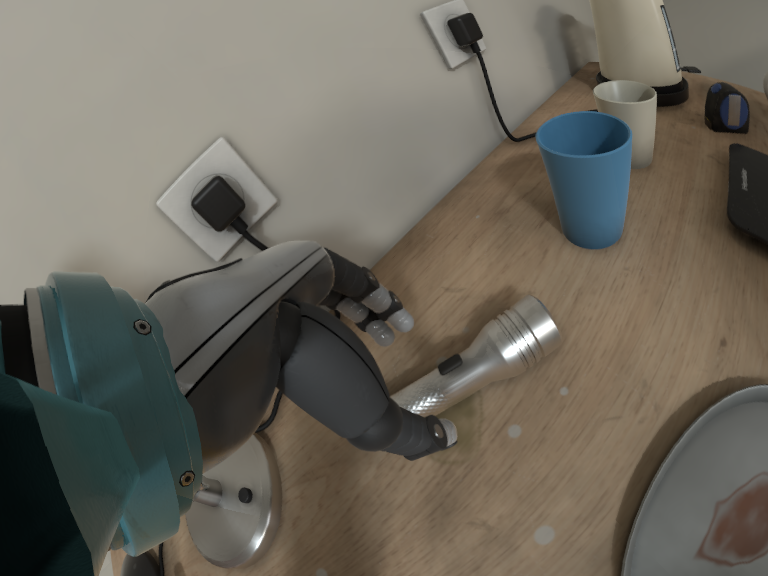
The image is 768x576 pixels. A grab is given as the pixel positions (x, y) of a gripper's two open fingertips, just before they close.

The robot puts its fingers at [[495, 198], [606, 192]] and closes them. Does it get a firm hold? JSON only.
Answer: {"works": false, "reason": "finger_hits_object"}

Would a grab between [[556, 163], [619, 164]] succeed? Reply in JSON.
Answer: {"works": false, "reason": "too_narrow"}

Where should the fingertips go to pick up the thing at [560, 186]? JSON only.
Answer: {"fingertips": [[537, 166], [638, 163]]}

